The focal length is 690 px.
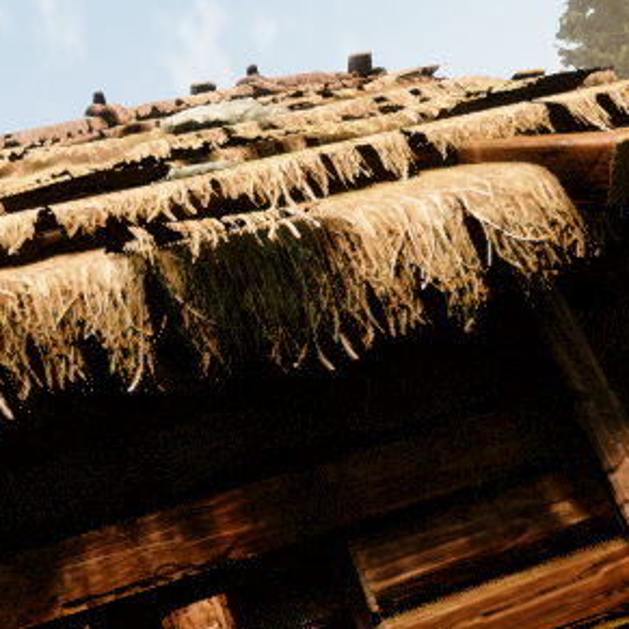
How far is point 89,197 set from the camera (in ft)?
11.8

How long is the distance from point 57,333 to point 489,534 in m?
2.06

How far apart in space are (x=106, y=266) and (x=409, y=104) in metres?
3.72

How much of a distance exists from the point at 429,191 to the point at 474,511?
1.49 metres

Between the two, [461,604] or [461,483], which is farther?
[461,483]

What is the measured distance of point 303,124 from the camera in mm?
5669

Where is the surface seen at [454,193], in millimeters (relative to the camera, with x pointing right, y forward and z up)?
(597, 3398, 521)

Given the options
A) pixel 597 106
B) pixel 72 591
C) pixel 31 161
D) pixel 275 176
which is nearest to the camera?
pixel 72 591

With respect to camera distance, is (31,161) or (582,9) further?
(582,9)

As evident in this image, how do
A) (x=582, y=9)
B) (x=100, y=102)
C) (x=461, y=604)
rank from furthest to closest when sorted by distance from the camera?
(x=582, y=9) → (x=100, y=102) → (x=461, y=604)

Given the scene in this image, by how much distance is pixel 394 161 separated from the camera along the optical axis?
396 cm

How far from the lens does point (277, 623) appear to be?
9.23 ft

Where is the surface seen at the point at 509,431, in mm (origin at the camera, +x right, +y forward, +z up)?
(871, 3364, -559)

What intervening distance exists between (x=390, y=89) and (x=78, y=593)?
216 inches

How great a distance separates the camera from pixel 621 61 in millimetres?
72109

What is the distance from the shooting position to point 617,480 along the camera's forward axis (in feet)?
10.8

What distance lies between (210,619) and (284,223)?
5.71 ft

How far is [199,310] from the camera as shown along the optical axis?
9.41 feet

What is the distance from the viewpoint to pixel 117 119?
24.4 feet

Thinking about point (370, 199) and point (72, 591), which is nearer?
point (72, 591)

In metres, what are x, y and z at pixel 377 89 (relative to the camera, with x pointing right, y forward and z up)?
(0.49, 6.85, 1.99)

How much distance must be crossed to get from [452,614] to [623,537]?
911 millimetres

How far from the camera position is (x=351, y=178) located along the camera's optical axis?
383cm
